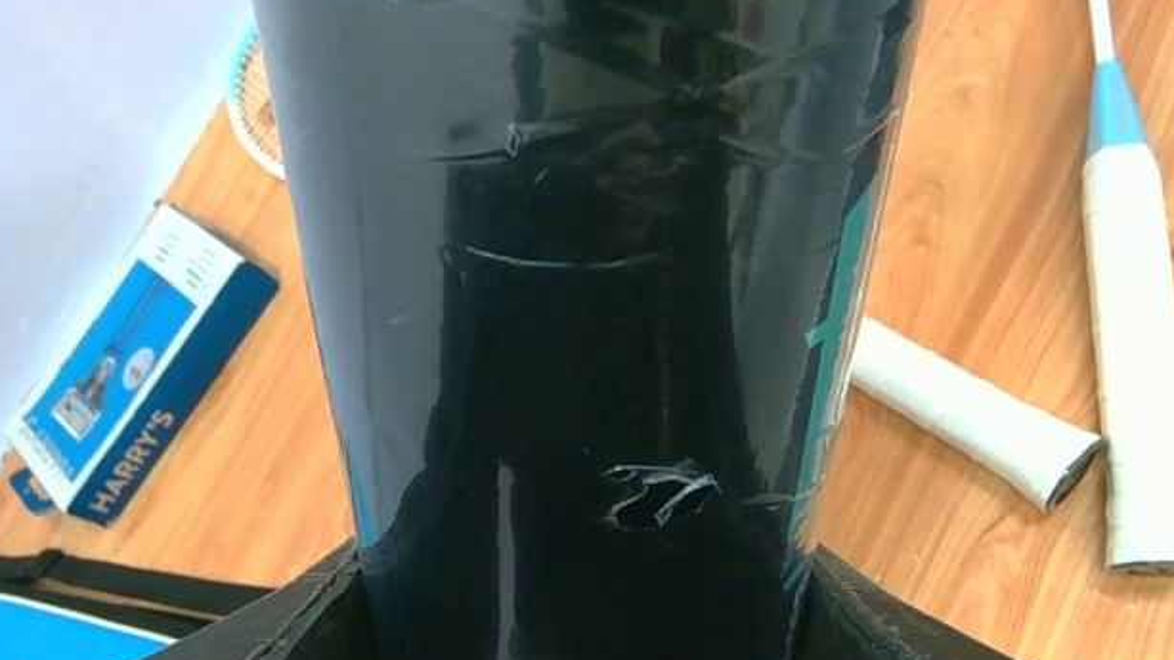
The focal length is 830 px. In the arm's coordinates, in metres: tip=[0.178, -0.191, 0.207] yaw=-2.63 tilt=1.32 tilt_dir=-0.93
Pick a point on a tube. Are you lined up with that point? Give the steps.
Tube: at (584, 152)
Going straight down, the gripper lands at: (588, 545)
Gap right in the picture ≈ 0.040 m
Gap up in the picture ≈ 0.007 m
Picture right, in the arm's axes = (cos(yaw), sin(yaw)) = (cos(-2.63), sin(-2.63)) = (-0.872, -0.490)
Picture up, in the arm's axes = (-sin(yaw), cos(yaw)) = (0.490, -0.872)
Move = gap right × picture right + gap up × picture up = 0.040 × (-0.872, -0.490) + 0.007 × (0.490, -0.872) = (-0.031, -0.026) m
Goal = tip + move = (0.178, -0.191) + (-0.031, -0.026) = (0.147, -0.217) m
Length of the move = √((-0.031)² + (-0.026)²) = 0.040 m
Lined up (within 0.02 m)? 0.040 ≥ 0.02, so no
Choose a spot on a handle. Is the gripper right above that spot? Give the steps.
Handle: at (1163, 544)
Going straight down, the gripper lands at: (588, 545)
Gap right in the picture ≈ 0.118 m
Gap up in the picture ≈ 0.032 m
Picture right, in the arm's axes = (cos(yaw), sin(yaw)) = (cos(-2.63), sin(-2.63)) = (-0.872, -0.490)
Picture up, in the arm's axes = (-sin(yaw), cos(yaw)) = (0.490, -0.872)
Move = gap right × picture right + gap up × picture up = 0.118 × (-0.872, -0.490) + 0.032 × (0.490, -0.872) = (-0.087, -0.086) m
Goal = tip + move = (0.178, -0.191) + (-0.087, -0.086) = (0.091, -0.277) m
Length of the move = √((-0.087)² + (-0.086)²) = 0.122 m
Lined up (within 0.02 m)? 0.122 ≥ 0.02, so no
